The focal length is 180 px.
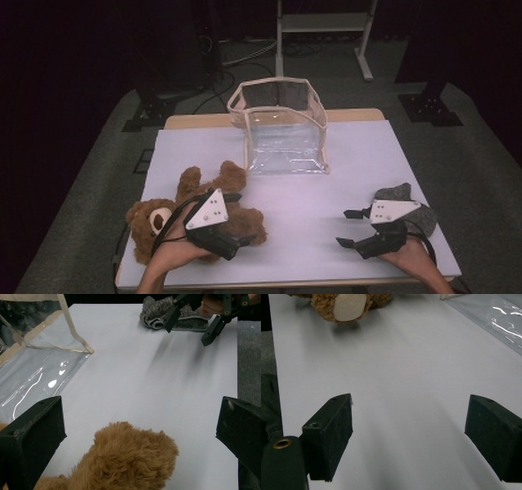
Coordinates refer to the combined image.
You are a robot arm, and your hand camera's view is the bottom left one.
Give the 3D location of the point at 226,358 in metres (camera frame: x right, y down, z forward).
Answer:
(0.175, -0.062, 0.327)

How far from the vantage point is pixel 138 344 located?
0.40 m

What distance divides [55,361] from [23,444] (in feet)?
1.22

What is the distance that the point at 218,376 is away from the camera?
0.30 m

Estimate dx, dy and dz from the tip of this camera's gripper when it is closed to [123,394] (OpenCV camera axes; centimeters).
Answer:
(-1.8, -0.4, 19.1)

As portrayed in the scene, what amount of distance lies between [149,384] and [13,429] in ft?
0.86

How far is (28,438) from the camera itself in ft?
0.21

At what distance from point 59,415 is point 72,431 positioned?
19.5 cm

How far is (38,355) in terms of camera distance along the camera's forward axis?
42.1 centimetres

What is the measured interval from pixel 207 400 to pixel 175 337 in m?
0.18

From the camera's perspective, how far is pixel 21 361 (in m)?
0.42

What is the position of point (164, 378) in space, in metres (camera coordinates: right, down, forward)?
(0.060, -0.024, 0.315)

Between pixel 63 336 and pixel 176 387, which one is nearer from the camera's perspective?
pixel 176 387

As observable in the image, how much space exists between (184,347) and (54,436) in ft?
1.10

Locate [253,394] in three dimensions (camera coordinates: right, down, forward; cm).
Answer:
(72.0, 1.7, 104.8)

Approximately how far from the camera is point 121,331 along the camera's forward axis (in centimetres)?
43.8

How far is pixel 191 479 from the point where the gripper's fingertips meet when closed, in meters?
0.14

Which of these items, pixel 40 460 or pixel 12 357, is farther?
pixel 12 357

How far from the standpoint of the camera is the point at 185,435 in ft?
0.79

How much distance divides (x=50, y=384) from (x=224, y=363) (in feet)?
1.08

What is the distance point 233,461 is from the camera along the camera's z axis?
0.690ft

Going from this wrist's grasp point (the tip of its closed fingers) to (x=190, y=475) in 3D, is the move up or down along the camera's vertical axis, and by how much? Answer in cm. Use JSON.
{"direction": "down", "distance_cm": 8.9}

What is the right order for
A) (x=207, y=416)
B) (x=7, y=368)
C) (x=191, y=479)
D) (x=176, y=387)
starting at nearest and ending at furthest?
(x=191, y=479), (x=207, y=416), (x=176, y=387), (x=7, y=368)

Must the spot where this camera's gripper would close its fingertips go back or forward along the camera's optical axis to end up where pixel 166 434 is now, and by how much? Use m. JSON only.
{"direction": "forward", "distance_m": 0.133}

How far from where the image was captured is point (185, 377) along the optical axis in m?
0.31

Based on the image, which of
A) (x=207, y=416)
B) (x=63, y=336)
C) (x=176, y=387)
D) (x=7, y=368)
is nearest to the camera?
(x=207, y=416)

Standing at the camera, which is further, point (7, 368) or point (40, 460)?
point (7, 368)
